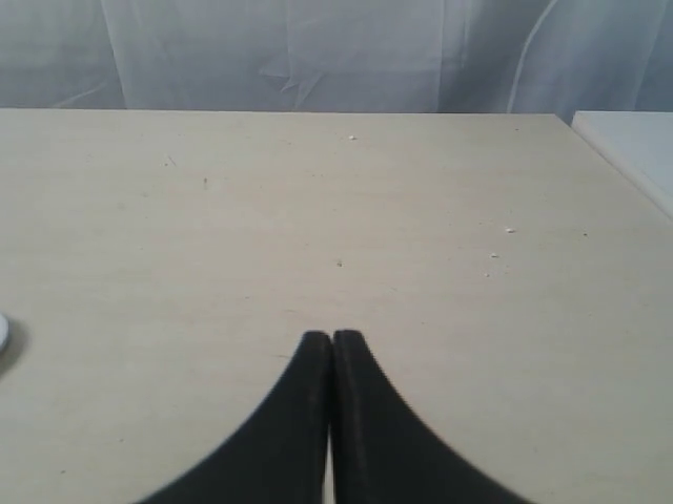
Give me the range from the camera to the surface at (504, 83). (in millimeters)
799
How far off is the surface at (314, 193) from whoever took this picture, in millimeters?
512
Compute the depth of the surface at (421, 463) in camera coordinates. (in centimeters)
6.8
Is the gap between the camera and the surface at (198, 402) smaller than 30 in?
Yes.
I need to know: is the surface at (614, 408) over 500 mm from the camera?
No.
